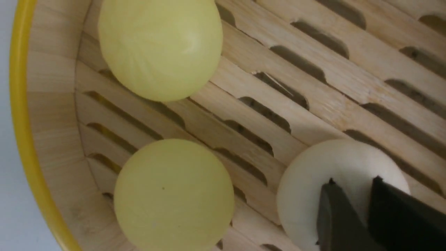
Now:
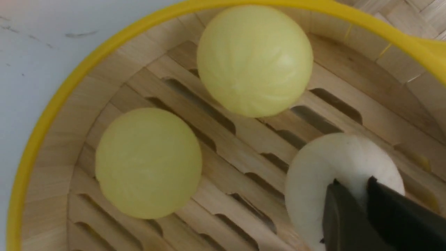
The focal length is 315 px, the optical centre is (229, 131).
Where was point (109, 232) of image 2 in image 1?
[125, 129]
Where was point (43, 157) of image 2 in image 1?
[39, 40]
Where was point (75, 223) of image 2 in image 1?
[87, 124]
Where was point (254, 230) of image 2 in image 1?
[284, 109]
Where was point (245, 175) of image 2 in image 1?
[271, 49]
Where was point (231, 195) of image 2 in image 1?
[256, 74]
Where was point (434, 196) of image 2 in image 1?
out of view
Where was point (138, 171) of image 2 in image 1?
[151, 41]
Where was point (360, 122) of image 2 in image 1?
out of view
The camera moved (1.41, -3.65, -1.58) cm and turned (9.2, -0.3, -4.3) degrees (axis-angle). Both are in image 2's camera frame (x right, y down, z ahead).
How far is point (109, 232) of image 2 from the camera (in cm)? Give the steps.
Match in image 1: (125, 129)
Lens distortion: small
With the camera's turn undone = (125, 129) rotated by (-9.2, 0.3, 4.3) degrees = (124, 172)
Shift in y = 172 - 232 = -60 px
Pixels from centre = 172 - 131 = 41 px
Depth = (focal length * move down - pixels from centre * move ahead) / shift = (315 * (-3.65) - 41 * (-1.58)) / (-60) = (-1149.75 - (-64.78)) / (-60) = -1084.97 / (-60) = 18.1 cm
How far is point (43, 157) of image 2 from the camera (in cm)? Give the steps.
Match in image 1: (39, 40)
Lens distortion: small
With the camera's turn undone = (39, 40) rotated by (-9.2, 0.3, 4.3) degrees = (53, 80)
Shift in y = 80 - 157 = -77 px
Pixels from centre = 80 - 131 = -51 px
Depth = (focal length * move down - pixels from centre * move ahead) / shift = (315 * (-3.65) - (-51) * (-1.58)) / (-77) = (-1149.75 - 80.58) / (-77) = -1230.33 / (-77) = 16.0 cm
